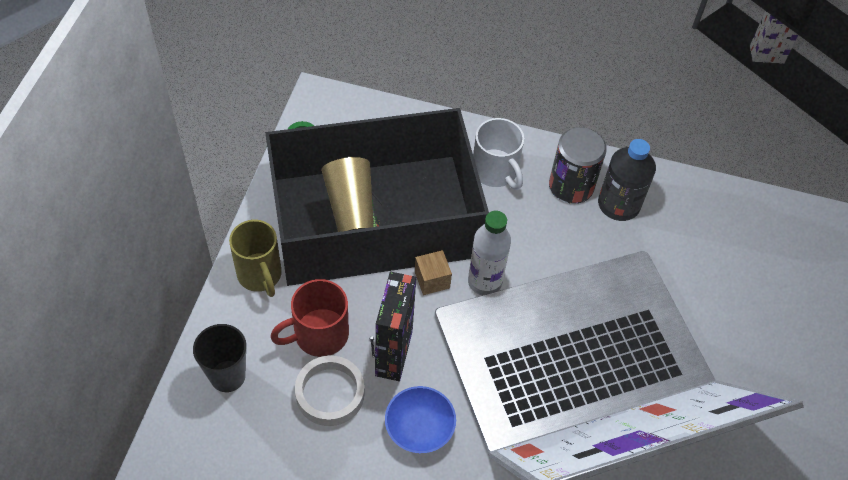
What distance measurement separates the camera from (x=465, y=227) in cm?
147.6

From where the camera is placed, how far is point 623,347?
147.1 cm

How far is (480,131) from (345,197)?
0.272m

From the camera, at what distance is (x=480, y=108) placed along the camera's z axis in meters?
2.898

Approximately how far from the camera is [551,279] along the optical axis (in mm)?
1528

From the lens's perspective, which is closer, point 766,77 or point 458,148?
point 458,148

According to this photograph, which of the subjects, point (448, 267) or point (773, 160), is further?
point (773, 160)

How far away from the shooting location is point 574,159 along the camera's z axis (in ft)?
5.017

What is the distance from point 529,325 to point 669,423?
274mm

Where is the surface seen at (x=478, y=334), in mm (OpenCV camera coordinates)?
(79, 137, 1473)

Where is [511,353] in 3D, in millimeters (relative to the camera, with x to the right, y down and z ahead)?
(126, 163, 1458)

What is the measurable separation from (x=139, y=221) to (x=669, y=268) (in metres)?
1.002

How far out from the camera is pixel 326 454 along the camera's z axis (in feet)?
4.522

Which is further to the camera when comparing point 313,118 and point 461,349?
point 313,118

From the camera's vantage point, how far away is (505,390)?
56.19 inches

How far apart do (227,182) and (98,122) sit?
3.466ft

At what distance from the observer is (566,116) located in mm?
2896
